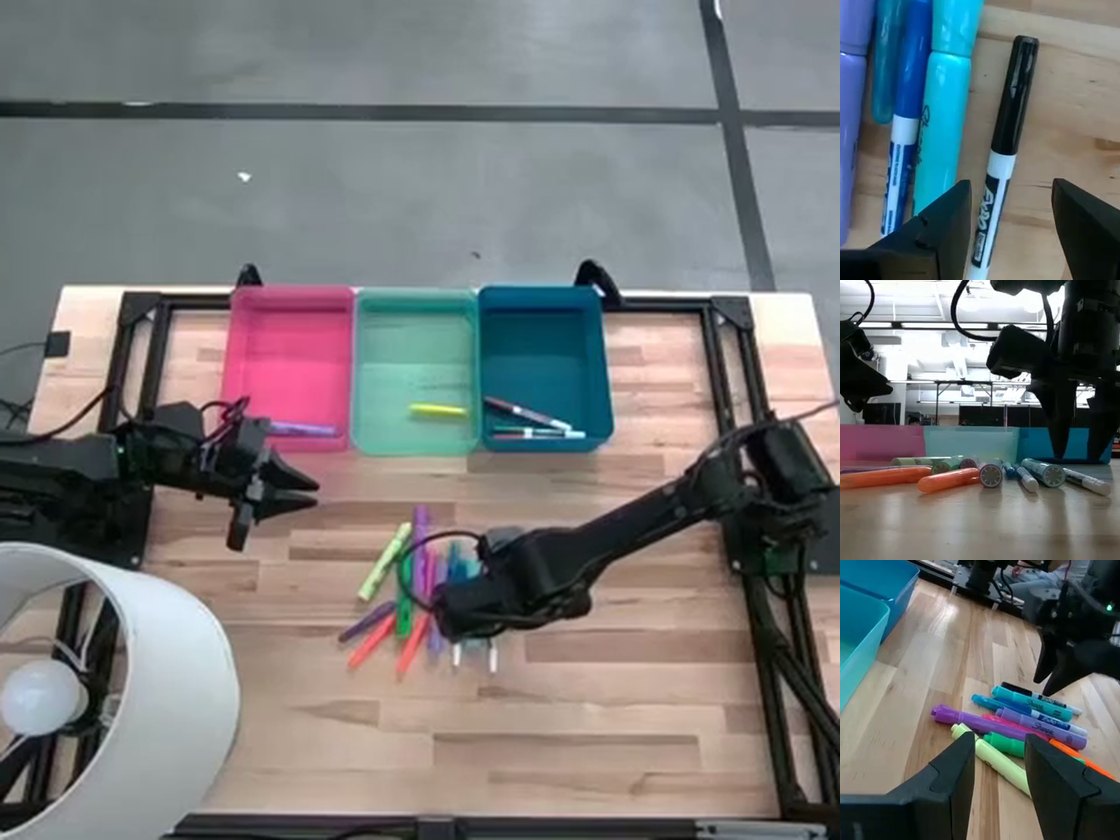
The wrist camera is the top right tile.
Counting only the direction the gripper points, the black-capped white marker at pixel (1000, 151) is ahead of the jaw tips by 1.2 cm.
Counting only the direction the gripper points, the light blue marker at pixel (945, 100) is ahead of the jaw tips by 0.9 cm.
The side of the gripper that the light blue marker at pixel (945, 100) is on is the left.
